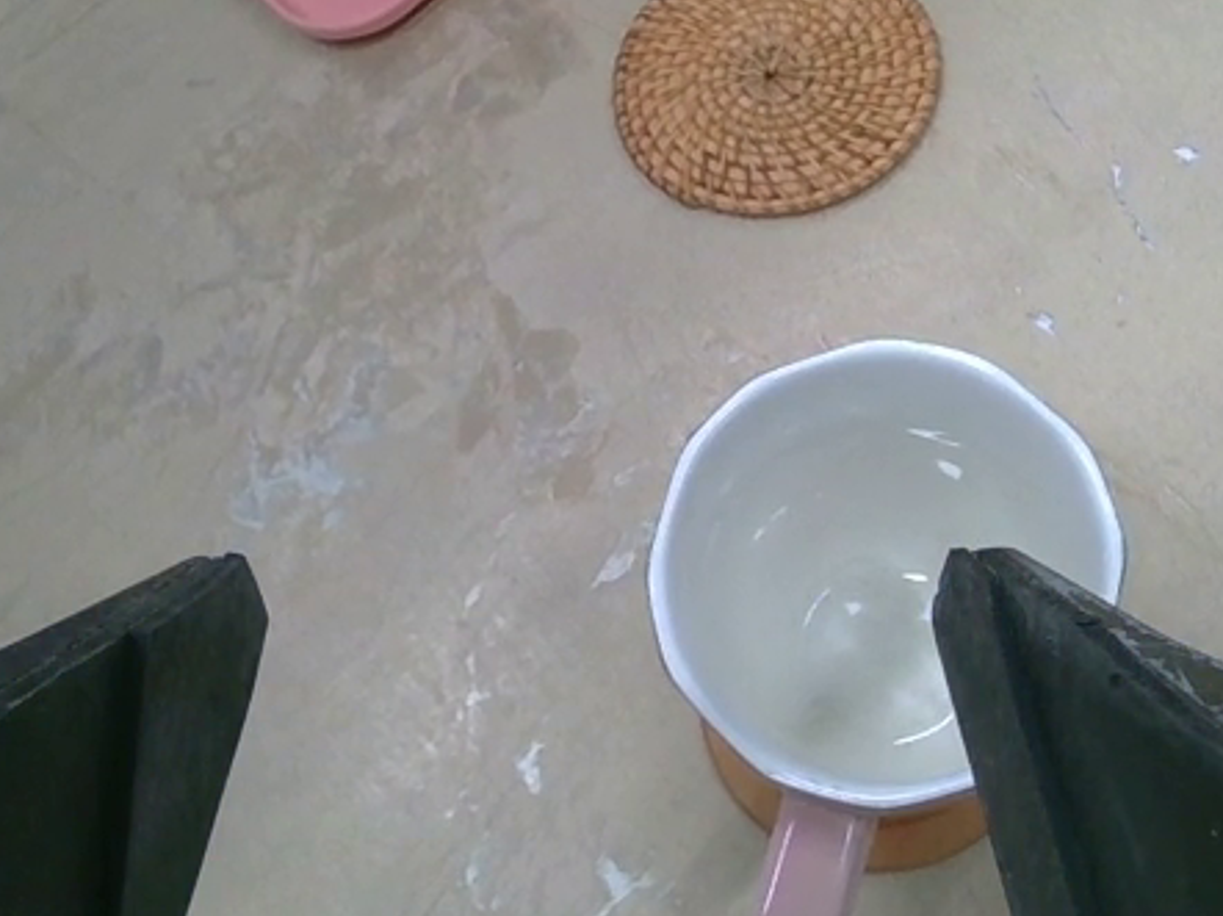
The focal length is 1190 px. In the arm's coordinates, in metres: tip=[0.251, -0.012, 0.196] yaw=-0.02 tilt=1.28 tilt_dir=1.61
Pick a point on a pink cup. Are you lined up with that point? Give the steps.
Pink cup: pixel (859, 541)
Spot straight below the gripper: (697, 686)
Error right in the picture ≈ 0.028 m
Error up in the picture ≈ 0.036 m
Picture right, in the arm's axes = (cos(yaw), sin(yaw)) = (cos(-0.02), sin(-0.02)) = (1.000, -0.020)
Picture up, in the arm's axes = (-sin(yaw), cos(yaw)) = (0.020, 1.000)
Move = error right · picture right + error up · picture up = 0.028 · (1.000, -0.020) + 0.036 · (0.020, 1.000) = (0.029, 0.035) m
Goal = tip + move = (0.251, -0.012) + (0.029, 0.035) = (0.280, 0.023) m
Distance to move = √(0.029² + 0.035²) = 0.045 m
Lined up (within 0.02 m)? 0.045 ≥ 0.02, so no
